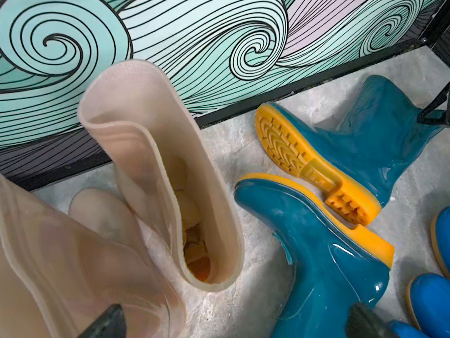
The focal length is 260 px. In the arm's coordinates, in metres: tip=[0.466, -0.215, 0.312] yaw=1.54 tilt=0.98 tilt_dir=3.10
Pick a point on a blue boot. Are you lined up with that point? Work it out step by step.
Blue boot: pixel (354, 161)
Going straight down, the gripper lands at: (233, 316)
Error right in the picture ≈ 0.178 m
Error up in the picture ≈ 0.190 m
Picture right, in the arm's axes = (cos(yaw), sin(yaw)) = (cos(1.54), sin(1.54)) = (0.031, 1.000)
Picture up, in the arm's axes = (-sin(yaw), cos(yaw)) = (-1.000, 0.031)
Move = error right × picture right + error up × picture up = 0.178 × (0.031, 1.000) + 0.190 × (-1.000, 0.031) = (-0.184, 0.184) m
Target = tip + move = (0.466, -0.215) + (-0.184, 0.184) = (0.282, -0.031) m
Distance to move = √((-0.184)² + 0.184²) = 0.260 m
Lined up (within 0.02 m)? 0.260 ≥ 0.02, so no
